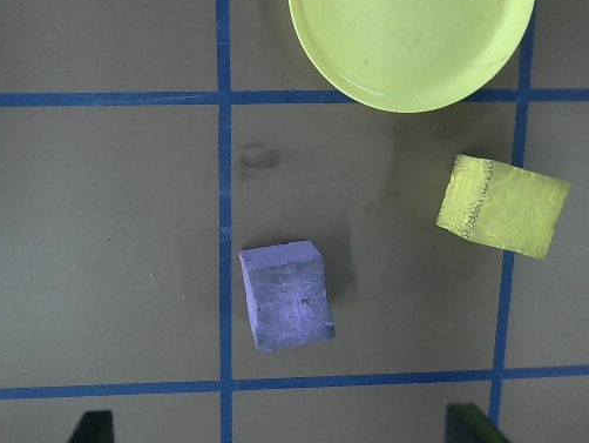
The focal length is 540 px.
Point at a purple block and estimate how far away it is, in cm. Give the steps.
Location: (285, 295)
Endpoints: (279, 245), (295, 347)
Span in the image = √((295 − 279)² + (347 − 245)²) = 103 px
True span ≈ 7.8 cm
Distance = focal length × true span / span in the image = 540 × 7.8 / 103 = 40.9 cm
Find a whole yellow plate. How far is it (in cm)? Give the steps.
Location: (412, 14)
Endpoints: (293, 24), (527, 24)
Span in the image = 527 − 293 = 234 px
True span ≈ 17.3 cm
Distance = focal length × true span / span in the image = 540 × 17.3 / 234 = 39.9 cm
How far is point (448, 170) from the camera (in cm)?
43.4
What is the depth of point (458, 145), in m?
0.43
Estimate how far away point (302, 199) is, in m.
0.43
